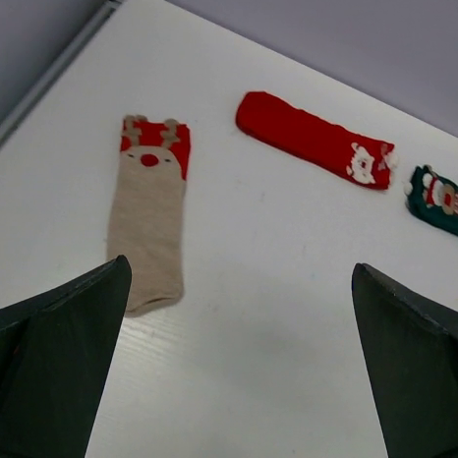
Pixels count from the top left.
Query: From where the camera stands, is the beige reindeer sock located at [146, 211] or the dark green sock located at [437, 201] closer?
Result: beige reindeer sock
Query: Give an estimate of the distance between the red sock located at [363, 160] and the dark green sock located at [437, 201]. [m] Roughly is fine.
Result: 0.13
Query: From this vantage point, how far off is the red sock located at [363, 160]? [m] Roughly is fine.
Result: 0.56
